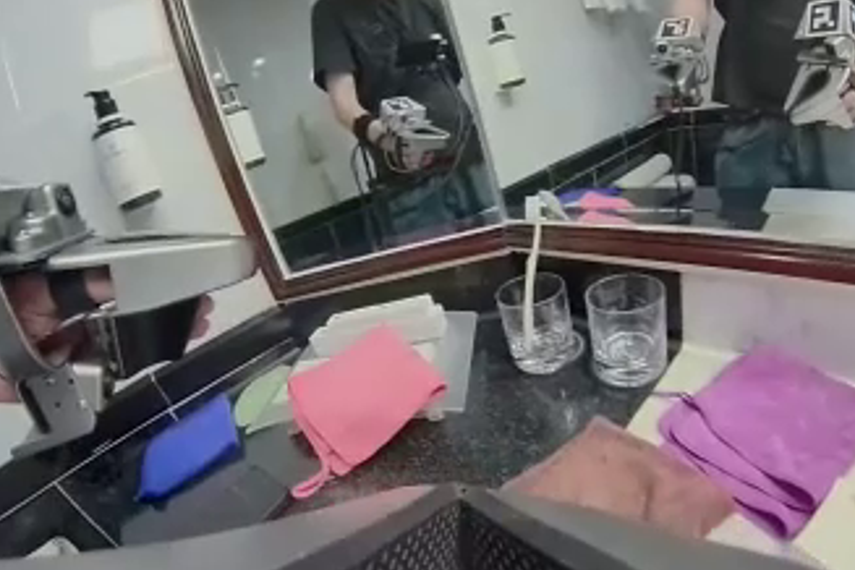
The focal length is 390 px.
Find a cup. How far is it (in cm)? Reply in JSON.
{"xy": [644, 343], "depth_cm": 35.6}
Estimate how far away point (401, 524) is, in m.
0.083
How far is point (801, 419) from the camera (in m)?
0.252
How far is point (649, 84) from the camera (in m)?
1.387
